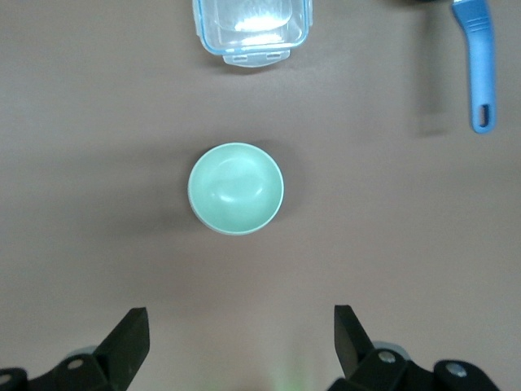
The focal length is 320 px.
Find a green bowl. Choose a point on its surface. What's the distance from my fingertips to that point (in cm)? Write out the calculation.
Where the fingertips would meet: at (241, 311), depth: about 16.4 cm
Green bowl: at (236, 182), depth: about 48.3 cm
Forward = object depth - fingertip depth = 48.3 - 16.4 = 31.9 cm
Right of the fingertips: about -2.9 cm
Down from the fingertips: about -8.1 cm
Total distance = sqrt(forward^2 + right^2 + down^2) = sqrt(31.9^2 + (-2.9)^2 + (-8.1)^2) = 33.0 cm
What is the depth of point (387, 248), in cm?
53.3
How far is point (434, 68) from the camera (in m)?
0.456
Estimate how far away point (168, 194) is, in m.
0.492
